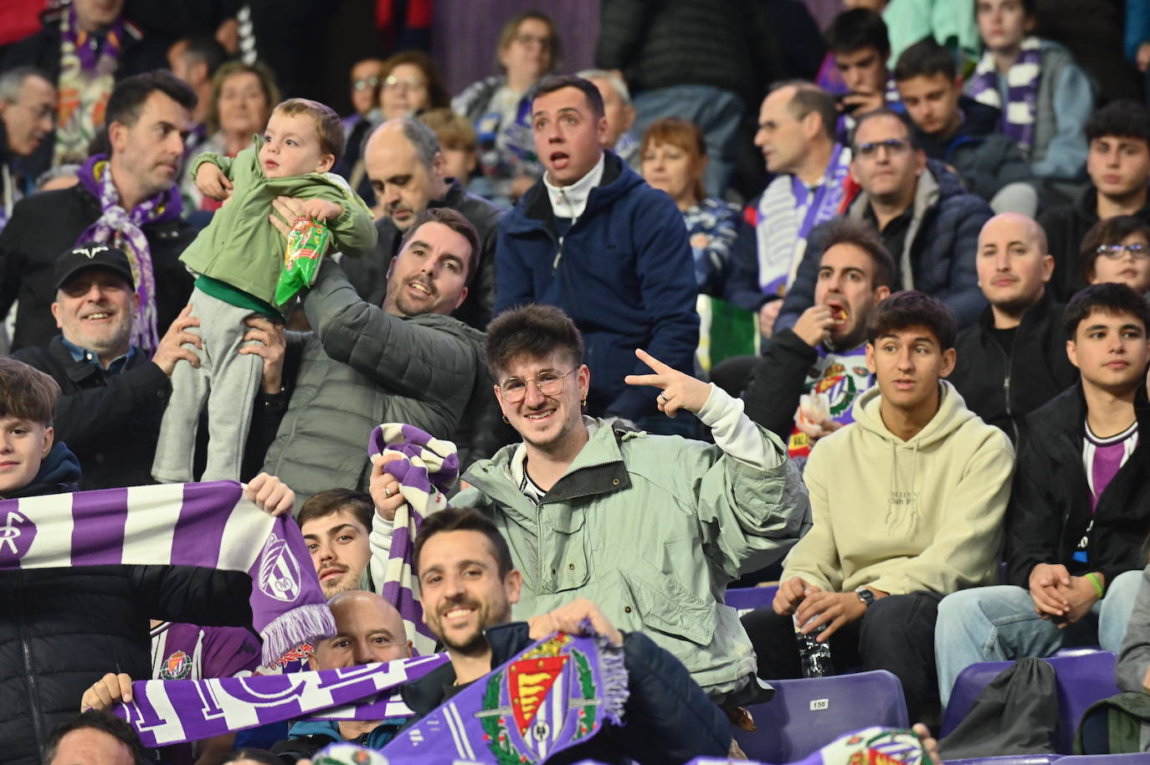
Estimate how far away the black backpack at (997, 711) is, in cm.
1038.3
